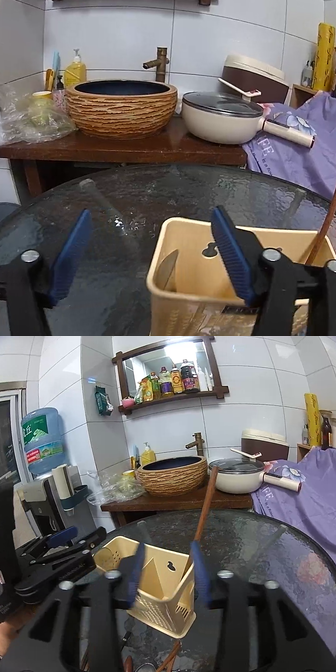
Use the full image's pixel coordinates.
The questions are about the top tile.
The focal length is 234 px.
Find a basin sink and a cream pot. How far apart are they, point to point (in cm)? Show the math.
Basin sink: pixel (122, 106), depth ≈ 63.8 cm
Cream pot: pixel (223, 118), depth ≈ 65.6 cm
Gap across the image ≈ 29.1 cm
Depth gap = 65.6 − 63.8 = 1.8 cm
Total distance = √(gap across the image² + depth gap²) = √(29.1² + 1.8²) = 29.2 cm
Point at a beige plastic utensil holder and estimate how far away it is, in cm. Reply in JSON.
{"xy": [202, 315], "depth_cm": 11.9}
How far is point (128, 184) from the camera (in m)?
0.508
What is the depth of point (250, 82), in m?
0.823
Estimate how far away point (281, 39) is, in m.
0.981
